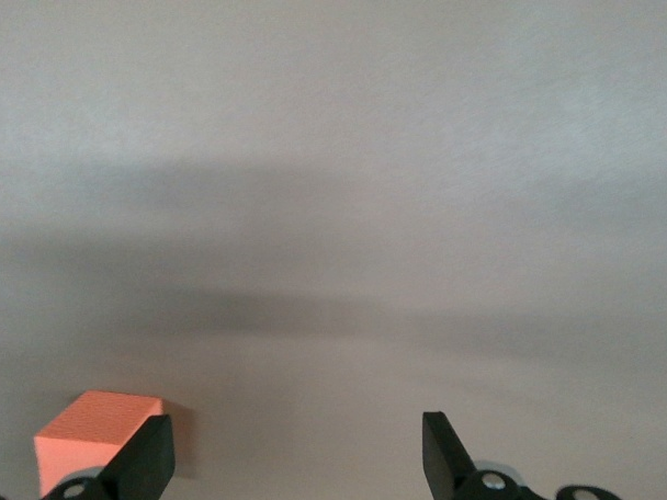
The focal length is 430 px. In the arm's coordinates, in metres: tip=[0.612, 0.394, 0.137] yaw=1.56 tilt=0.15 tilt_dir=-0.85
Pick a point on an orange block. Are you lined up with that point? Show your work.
Orange block: pixel (99, 440)
Spot straight below the gripper: (331, 305)
Gap right in the picture ≈ -0.149 m
Gap up in the picture ≈ -0.077 m
Picture right, in the arm's axes = (cos(yaw), sin(yaw)) = (cos(1.56), sin(1.56)) = (0.011, 1.000)
Picture up, in the arm's axes = (-sin(yaw), cos(yaw)) = (-1.000, 0.011)
Move = gap right * picture right + gap up * picture up = -0.149 * (0.011, 1.000) + (-0.077) * (-1.000, 0.011) = (0.075, -0.150) m
New position = tip + move = (0.612, 0.394) + (0.075, -0.150) = (0.687, 0.244) m
Length of the move = sqrt(0.075^2 + (-0.150)^2) = 0.168 m
Lined up (within 0.02 m)? 0.168 >= 0.02, so no
